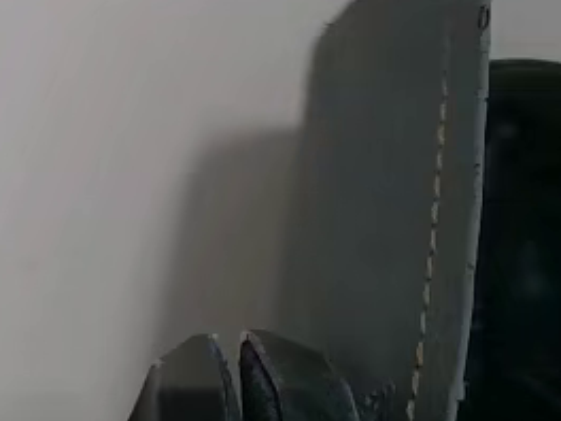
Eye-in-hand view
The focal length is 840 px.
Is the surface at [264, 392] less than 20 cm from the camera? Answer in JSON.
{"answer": true}
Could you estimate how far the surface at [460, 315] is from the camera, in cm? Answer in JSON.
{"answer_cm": 9}
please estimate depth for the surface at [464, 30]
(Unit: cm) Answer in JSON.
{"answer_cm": 10}
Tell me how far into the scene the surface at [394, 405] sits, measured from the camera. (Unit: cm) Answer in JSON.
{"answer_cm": 9}
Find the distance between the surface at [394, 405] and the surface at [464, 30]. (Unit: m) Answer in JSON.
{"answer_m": 0.04}
